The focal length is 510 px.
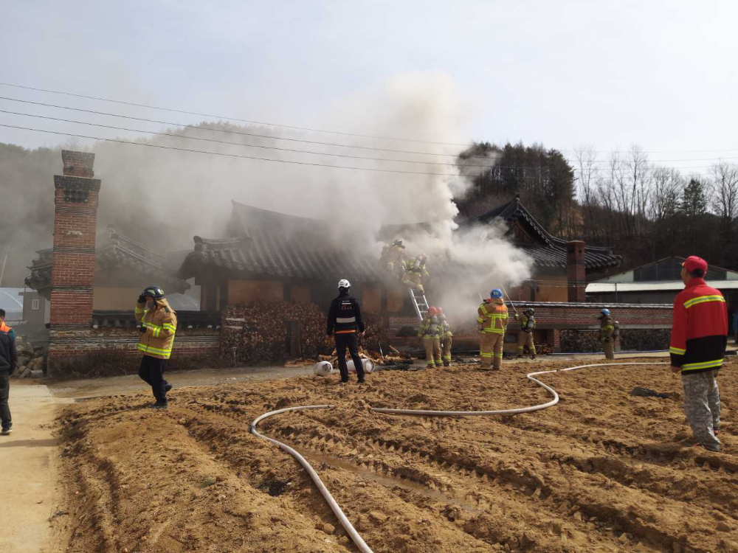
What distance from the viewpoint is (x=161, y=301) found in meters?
7.14

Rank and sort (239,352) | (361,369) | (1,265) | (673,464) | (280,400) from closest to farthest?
(673,464), (280,400), (361,369), (239,352), (1,265)

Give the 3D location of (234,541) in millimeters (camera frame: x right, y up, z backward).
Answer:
(-805, -1586, -3033)

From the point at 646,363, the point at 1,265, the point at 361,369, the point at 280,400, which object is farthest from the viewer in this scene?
the point at 1,265

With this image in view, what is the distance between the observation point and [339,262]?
52.9ft

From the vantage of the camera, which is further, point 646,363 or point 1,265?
point 1,265

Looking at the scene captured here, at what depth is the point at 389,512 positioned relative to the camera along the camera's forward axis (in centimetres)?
334

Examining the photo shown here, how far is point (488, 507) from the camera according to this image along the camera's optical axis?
11.3 feet

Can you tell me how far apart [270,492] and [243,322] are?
1097cm

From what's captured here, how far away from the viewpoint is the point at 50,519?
381 centimetres

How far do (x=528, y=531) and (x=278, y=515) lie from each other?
1575 millimetres

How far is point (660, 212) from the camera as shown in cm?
4319

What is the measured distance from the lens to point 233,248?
14836 millimetres

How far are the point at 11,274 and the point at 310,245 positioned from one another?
3235 centimetres

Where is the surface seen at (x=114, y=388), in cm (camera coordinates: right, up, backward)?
(-531, -233, -1059)

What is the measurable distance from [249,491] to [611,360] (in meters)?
12.2

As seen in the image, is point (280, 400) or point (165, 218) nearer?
point (280, 400)

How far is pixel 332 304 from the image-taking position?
370 inches

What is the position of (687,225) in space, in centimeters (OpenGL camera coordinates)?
(2530, 402, -4031)

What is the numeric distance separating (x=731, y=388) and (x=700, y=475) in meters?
5.28

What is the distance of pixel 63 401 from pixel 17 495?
5508mm

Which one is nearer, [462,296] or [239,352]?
[239,352]

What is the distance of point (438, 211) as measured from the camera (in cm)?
1784
